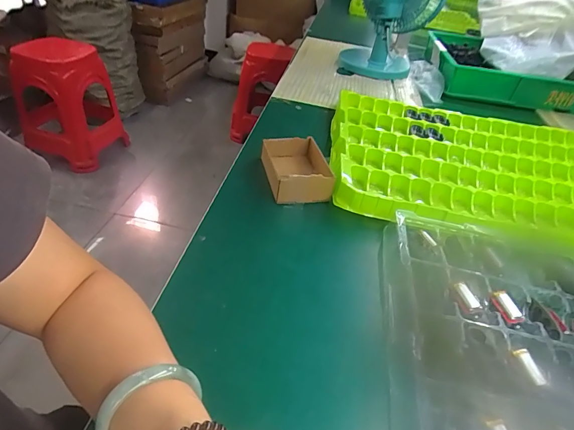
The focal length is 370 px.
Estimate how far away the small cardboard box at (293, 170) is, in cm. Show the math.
Opposite edges: (264, 171), (331, 171)
Physical size ≈ 10.1 cm
Size in the image = 331 − 264 = 67 px
Distance = focal length × physical size ÷ size in the image = 370 × 10.1 ÷ 67 = 55.8 cm
